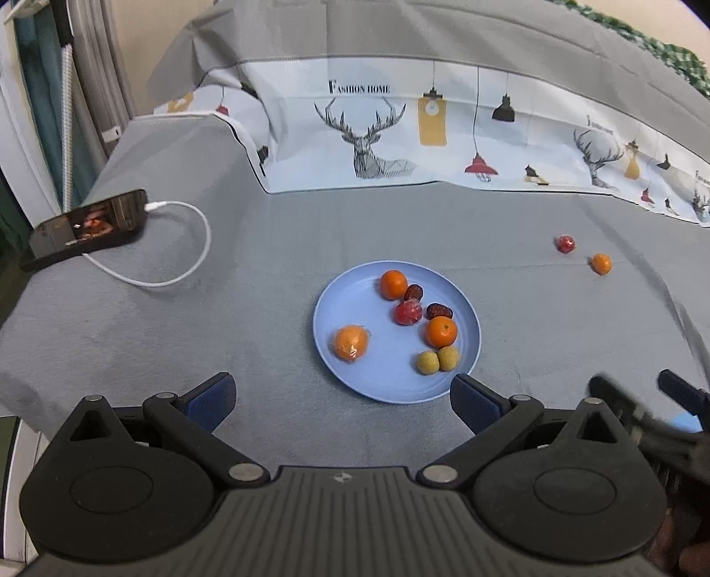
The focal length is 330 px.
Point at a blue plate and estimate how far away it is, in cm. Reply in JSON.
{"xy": [381, 381], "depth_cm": 34.8}
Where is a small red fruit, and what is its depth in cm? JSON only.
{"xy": [564, 243], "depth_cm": 48.0}
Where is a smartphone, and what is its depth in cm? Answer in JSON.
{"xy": [88, 226], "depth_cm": 25.3}
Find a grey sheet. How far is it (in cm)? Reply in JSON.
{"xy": [285, 230], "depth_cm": 49.8}
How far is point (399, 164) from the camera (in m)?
0.61
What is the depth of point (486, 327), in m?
0.40
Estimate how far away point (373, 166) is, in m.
0.61
